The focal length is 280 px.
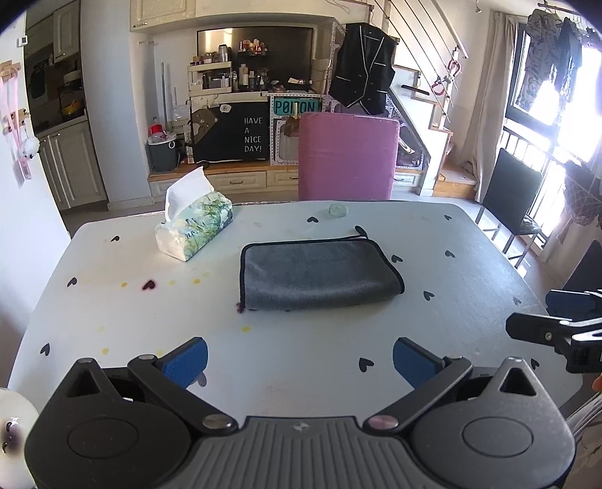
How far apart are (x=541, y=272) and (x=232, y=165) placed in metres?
2.805

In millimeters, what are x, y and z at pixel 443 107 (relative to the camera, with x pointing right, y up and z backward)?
(1239, 1431, -1868)

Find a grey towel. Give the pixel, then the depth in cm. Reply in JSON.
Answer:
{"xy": [318, 275], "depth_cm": 52.9}

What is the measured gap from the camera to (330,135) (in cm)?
175.4

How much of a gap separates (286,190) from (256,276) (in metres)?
1.875

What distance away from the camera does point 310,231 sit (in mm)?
646

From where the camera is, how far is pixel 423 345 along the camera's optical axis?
435mm

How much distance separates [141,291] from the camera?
0.483 m

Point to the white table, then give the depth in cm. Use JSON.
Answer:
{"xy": [113, 309], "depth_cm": 44.5}

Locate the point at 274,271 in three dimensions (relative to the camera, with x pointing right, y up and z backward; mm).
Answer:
(-47, 4, -527)

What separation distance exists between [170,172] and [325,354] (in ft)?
7.018

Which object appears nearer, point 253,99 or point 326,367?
point 326,367

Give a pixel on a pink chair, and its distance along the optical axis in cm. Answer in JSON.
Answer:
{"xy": [348, 156], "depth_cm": 186.6}

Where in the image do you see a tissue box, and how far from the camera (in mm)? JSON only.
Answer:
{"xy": [194, 226], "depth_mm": 537}

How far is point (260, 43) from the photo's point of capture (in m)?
1.499

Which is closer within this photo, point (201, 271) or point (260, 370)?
point (260, 370)

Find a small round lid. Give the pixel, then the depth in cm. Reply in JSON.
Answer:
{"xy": [338, 210], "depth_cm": 70.7}

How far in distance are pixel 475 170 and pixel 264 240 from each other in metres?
2.924

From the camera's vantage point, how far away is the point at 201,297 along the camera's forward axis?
1.595 ft

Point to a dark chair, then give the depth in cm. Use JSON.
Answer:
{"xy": [516, 199], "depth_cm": 136.5}

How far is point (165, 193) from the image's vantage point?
2073mm

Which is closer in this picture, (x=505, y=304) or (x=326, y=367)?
(x=326, y=367)

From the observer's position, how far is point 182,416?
6.1 cm
